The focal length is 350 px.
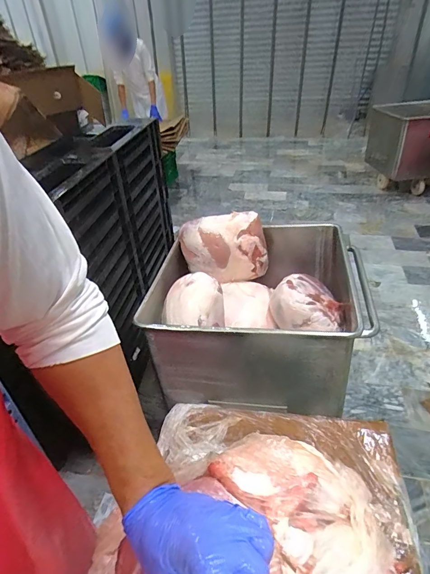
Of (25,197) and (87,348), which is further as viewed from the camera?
(87,348)

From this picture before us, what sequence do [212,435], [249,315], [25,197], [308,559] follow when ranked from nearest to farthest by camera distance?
[25,197] → [308,559] → [212,435] → [249,315]

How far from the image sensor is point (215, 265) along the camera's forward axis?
137.4 cm

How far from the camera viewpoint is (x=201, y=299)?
45.26 inches

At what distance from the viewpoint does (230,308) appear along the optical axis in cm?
130.6

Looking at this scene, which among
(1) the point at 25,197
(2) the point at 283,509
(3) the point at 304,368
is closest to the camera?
(1) the point at 25,197

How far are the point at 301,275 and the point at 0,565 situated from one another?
1.14 m

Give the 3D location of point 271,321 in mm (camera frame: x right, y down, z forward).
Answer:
(199, 121, 1235)

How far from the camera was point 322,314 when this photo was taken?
43.53 inches

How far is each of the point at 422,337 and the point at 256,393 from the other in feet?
3.53

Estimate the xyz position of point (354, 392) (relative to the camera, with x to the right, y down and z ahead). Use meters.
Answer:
(0.601, 0.456, 1.515)

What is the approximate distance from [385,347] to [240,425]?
1.28 meters

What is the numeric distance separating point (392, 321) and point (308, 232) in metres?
0.78

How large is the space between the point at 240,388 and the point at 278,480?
70.1 centimetres

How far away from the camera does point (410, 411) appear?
4.614ft

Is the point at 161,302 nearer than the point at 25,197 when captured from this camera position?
No

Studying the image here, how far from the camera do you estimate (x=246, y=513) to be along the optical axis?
0.33 m

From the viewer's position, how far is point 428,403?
143.5 centimetres

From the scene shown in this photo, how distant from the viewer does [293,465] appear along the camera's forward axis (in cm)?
43.5

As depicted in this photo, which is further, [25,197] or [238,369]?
[238,369]

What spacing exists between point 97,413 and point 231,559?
7.04 inches

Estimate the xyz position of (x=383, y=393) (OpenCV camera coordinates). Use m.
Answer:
(0.714, 0.450, 1.488)

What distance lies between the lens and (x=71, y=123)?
59.58 inches
